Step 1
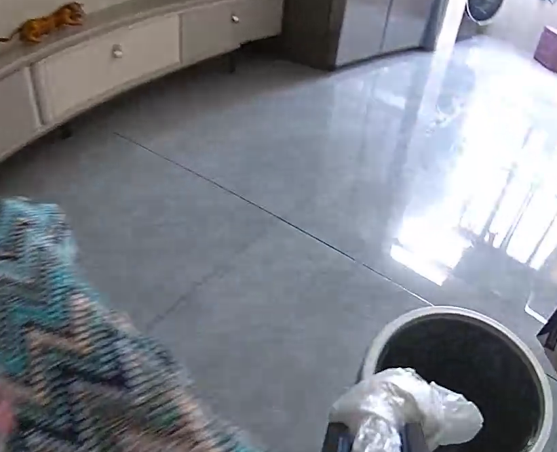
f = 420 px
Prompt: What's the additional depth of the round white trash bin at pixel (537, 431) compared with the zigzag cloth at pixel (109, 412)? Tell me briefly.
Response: Just about 17cm.

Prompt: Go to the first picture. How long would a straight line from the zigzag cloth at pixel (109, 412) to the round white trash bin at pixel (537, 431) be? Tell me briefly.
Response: Approximately 46cm.

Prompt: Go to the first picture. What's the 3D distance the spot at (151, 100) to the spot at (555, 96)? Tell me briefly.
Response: Close to 239cm.

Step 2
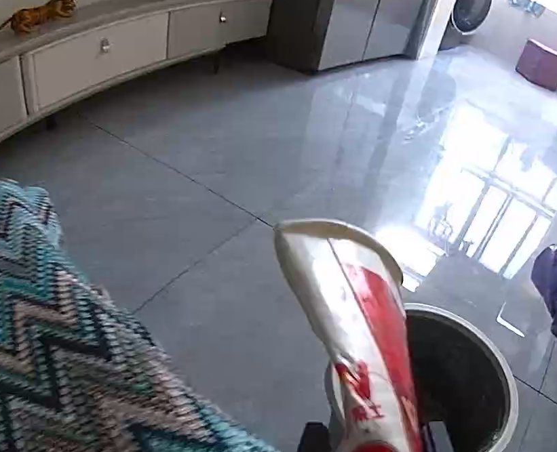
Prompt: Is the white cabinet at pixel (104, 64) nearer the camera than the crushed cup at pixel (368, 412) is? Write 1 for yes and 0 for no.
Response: 0

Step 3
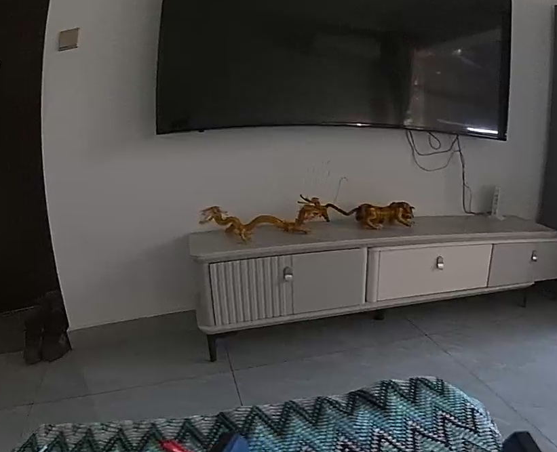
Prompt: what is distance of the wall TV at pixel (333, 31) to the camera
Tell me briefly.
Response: About 155cm.

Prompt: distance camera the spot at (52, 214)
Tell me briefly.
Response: 152cm from the camera.

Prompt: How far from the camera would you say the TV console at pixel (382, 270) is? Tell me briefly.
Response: I'd estimate 157cm.

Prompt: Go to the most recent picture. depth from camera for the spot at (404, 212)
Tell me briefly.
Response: Estimated at 170cm.

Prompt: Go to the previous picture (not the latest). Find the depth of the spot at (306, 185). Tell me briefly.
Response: About 122cm.

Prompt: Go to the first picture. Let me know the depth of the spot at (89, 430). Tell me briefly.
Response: Its depth is about 19cm.

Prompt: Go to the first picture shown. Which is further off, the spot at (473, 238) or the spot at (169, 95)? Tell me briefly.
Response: It would be the spot at (169, 95).

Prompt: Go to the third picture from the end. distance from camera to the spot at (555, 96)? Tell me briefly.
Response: It's about 224cm away.

